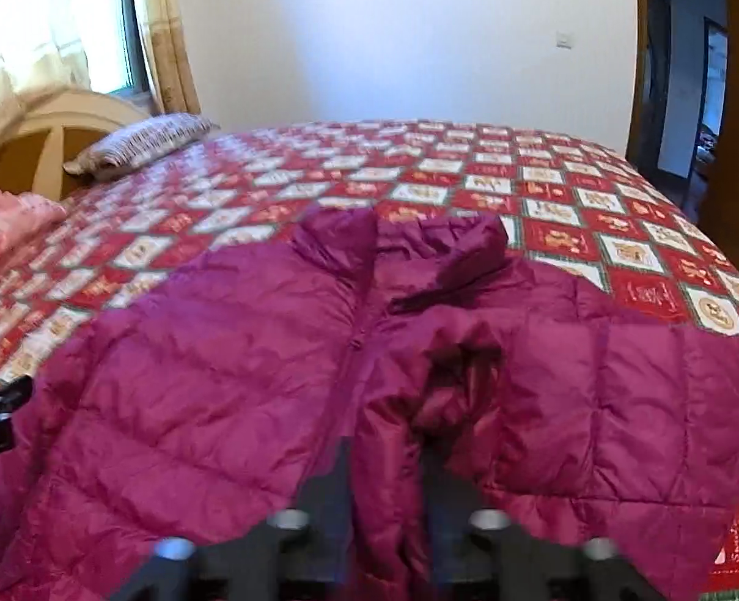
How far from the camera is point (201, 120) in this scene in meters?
1.460

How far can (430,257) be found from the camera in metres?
0.356

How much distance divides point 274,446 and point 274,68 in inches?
93.41

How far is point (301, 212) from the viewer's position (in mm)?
503

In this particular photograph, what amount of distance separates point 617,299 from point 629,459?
0.243 meters

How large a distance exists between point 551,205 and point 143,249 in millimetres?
625

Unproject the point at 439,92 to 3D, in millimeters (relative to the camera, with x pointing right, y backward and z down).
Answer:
(377, -1860, -1187)

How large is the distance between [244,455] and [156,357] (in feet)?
0.322

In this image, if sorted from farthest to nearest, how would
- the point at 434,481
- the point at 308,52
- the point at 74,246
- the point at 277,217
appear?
the point at 308,52 > the point at 74,246 > the point at 277,217 > the point at 434,481

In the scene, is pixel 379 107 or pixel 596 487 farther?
pixel 379 107

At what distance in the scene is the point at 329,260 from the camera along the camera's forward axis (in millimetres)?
329

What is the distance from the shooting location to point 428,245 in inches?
14.34

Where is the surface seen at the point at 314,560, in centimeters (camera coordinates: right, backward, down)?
(-1.1, -5.8, 4.9)

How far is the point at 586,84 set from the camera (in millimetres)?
1584

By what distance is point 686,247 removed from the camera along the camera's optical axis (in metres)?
0.403

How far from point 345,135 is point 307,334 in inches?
35.70

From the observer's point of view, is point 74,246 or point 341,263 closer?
point 341,263

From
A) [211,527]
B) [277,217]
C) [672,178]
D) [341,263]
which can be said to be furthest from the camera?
[672,178]

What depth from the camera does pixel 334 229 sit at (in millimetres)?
329

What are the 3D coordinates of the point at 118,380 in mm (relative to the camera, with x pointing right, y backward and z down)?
(-167, -203, 46)

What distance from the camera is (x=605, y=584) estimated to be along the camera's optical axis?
4.1 cm

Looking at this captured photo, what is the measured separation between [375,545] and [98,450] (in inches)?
7.43

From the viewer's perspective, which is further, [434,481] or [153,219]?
[153,219]
